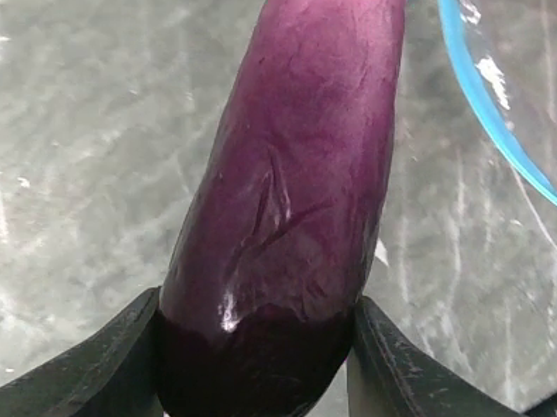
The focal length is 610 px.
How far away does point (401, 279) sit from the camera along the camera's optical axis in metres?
0.284

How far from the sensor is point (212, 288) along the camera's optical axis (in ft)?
0.381

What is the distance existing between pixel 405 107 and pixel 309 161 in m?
0.173

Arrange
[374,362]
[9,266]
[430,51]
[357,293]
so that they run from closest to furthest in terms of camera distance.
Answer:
[374,362]
[357,293]
[9,266]
[430,51]

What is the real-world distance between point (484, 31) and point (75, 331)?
0.758 ft

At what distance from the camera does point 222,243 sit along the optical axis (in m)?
0.118

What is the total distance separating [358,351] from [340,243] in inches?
0.86

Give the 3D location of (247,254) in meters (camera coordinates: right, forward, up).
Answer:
(-0.006, 0.116, -0.009)

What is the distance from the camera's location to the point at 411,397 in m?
0.082

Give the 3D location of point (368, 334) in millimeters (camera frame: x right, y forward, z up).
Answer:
(17, 112, -24)

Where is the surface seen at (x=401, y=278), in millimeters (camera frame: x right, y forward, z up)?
(58, 284, -33)

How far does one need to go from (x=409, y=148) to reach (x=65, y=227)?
0.513 ft

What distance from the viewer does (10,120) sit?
0.809ft

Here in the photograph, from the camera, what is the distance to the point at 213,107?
264mm

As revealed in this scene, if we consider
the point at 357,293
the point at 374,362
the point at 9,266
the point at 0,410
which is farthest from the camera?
the point at 9,266

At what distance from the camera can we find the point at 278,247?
0.118 metres

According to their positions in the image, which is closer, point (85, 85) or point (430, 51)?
point (85, 85)

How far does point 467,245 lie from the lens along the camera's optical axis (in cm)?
29.2

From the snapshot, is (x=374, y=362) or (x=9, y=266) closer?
(x=374, y=362)

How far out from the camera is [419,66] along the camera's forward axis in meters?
0.285

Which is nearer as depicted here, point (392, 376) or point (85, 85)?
point (392, 376)

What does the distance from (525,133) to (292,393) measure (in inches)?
8.91

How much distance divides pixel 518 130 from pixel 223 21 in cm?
15.0
